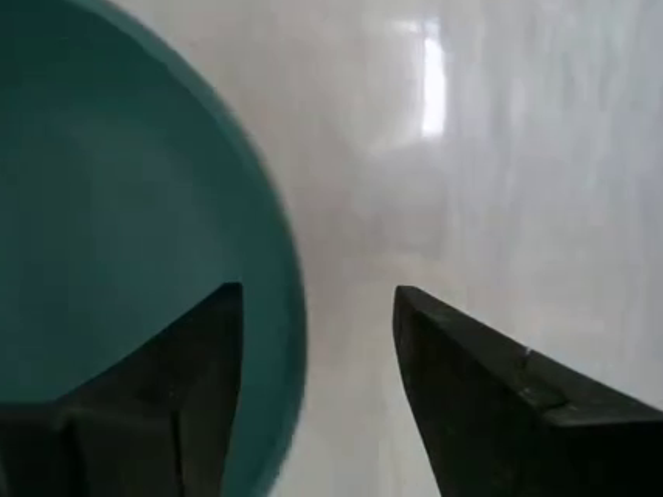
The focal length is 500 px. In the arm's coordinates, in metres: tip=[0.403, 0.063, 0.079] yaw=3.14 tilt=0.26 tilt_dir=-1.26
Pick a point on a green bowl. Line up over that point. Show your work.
Green bowl: at (24, 199)
Where the gripper would land: (316, 245)
Error right in the image ≈ -0.105 m
Error up in the image ≈ 0.018 m
Image right, in the arm's axes = (cos(yaw), sin(yaw)) = (cos(3.14), sin(3.14)) = (-1.000, 0.002)
Image up, in the arm's axes = (-sin(yaw), cos(yaw)) = (-0.002, -1.000)
Move = error right · image right + error up · image up = -0.105 · (-1.000, 0.002) + 0.018 · (-0.002, -1.000) = (0.105, -0.018) m
New position = tip + move = (0.403, 0.063) + (0.105, -0.018) = (0.508, 0.045) m
Length of the move = √(0.105² + (-0.018)²) = 0.107 m
Already lined up (within 0.02 m)? 0.107 ≥ 0.02, so no
